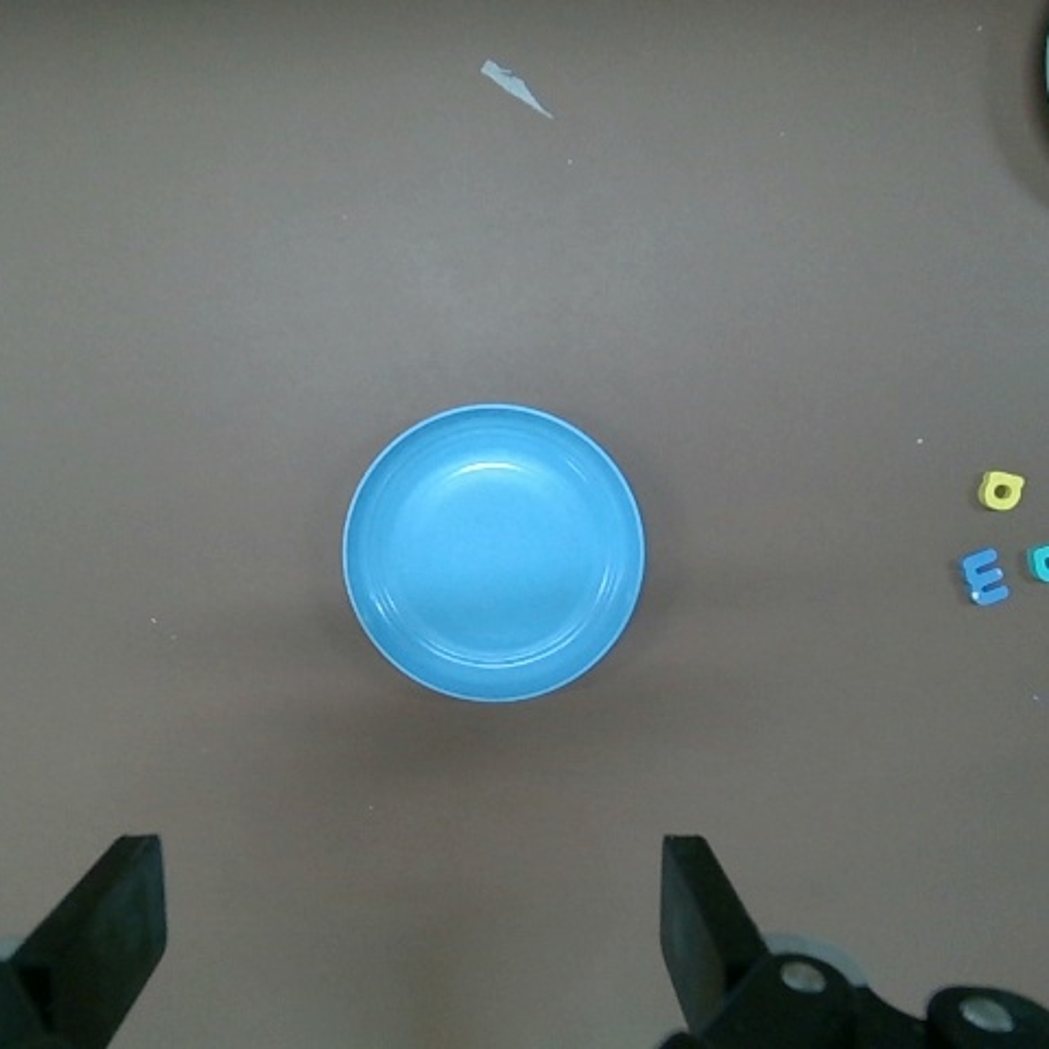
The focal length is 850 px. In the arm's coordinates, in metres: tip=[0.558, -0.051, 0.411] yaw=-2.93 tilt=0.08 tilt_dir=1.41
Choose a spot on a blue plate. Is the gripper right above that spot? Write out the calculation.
Blue plate: at (492, 525)
Spot straight below the gripper: (470, 529)
Offset right in the picture ≈ 0.015 m
Offset up in the picture ≈ 0.002 m
Picture right, in the arm's axes = (cos(yaw), sin(yaw)) = (cos(-2.93), sin(-2.93)) = (-0.978, -0.210)
Picture up, in the arm's axes = (-sin(yaw), cos(yaw)) = (0.210, -0.978)
Move = offset right * picture right + offset up * picture up = 0.015 * (-0.978, -0.210) + 0.002 * (0.210, -0.978) = (-0.014, -0.005) m
Target = tip + move = (0.558, -0.051) + (-0.014, -0.005) = (0.544, -0.056) m
Distance to move = sqrt((-0.014)^2 + (-0.005)^2) = 0.015 m
Lined up (within 0.02 m)? 0.015 < 0.02, so yes
